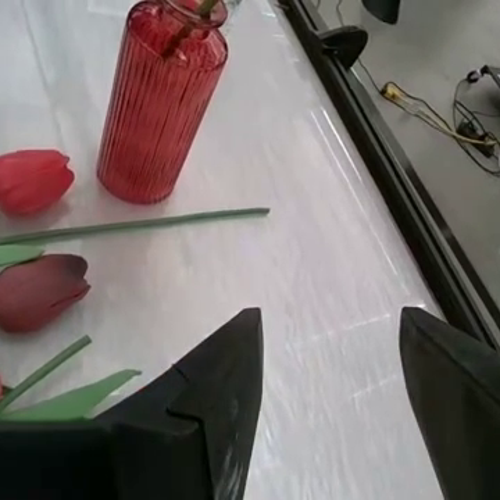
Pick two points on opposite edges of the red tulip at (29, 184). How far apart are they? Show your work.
True size ≈ 3.7 cm
Edge pixels: (27, 151), (32, 216)
Size in pixels = √((32 - 27)² + (216 - 151)²) = 65 px
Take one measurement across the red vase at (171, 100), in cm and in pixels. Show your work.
True size ≈ 5.0 cm
Edge pixels: (113, 89), (207, 107)
Size in pixels = √((207 - 113)² + (107 - 89)²) = 96 px
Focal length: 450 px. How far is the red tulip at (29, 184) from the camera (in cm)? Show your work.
Depth = focal length × true size / size in pixels = 450 × 3.7 / 65 = 25.6 cm
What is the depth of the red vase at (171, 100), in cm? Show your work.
Depth = focal length × true size / size in pixels = 450 × 5.0 / 96 = 23.4 cm
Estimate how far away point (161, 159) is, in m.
0.268
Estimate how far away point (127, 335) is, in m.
0.254
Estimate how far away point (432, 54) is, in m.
2.768
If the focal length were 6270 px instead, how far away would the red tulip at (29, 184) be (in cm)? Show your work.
Depth = focal length × true size / size in pixels = 6270 × 3.7 / 65 = 356.9 cm
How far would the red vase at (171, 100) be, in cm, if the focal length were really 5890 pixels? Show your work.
Depth = focal length × true size / size in pixels = 5890 × 5.0 / 96 = 306.8 cm
